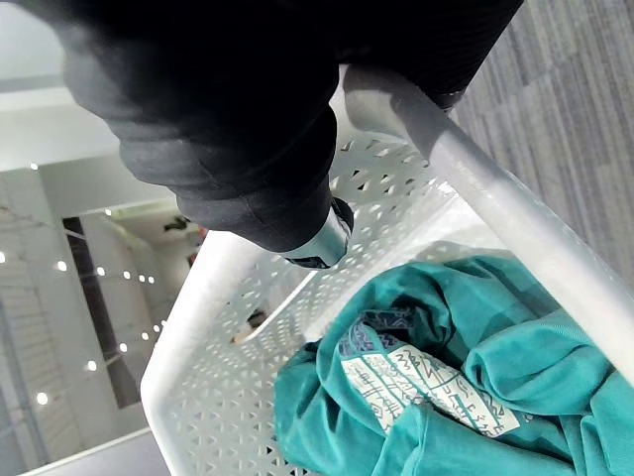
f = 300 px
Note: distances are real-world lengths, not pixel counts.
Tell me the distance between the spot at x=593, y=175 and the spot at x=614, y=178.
38 mm
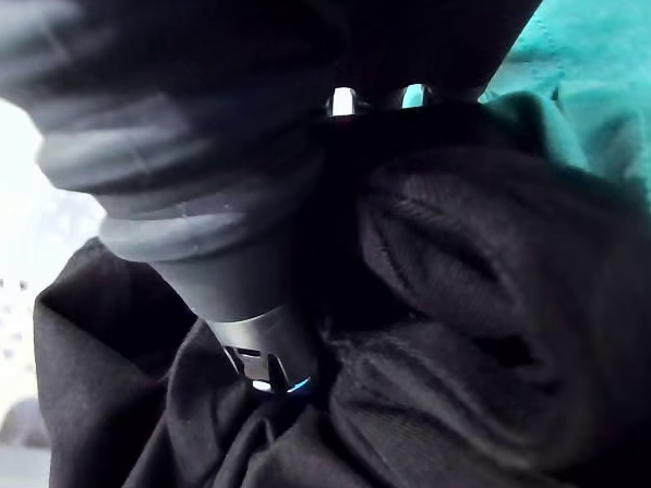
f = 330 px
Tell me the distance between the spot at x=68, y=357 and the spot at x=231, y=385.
49 mm
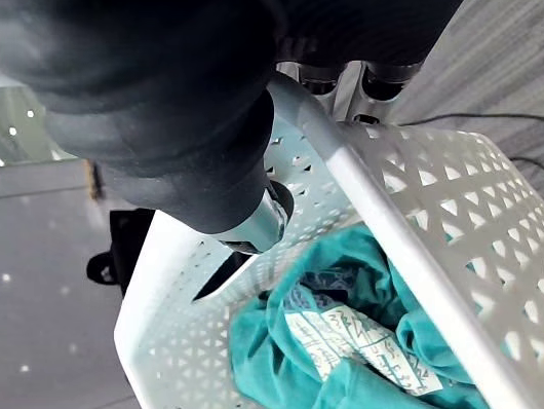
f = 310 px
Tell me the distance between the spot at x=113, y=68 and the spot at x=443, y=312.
84 mm
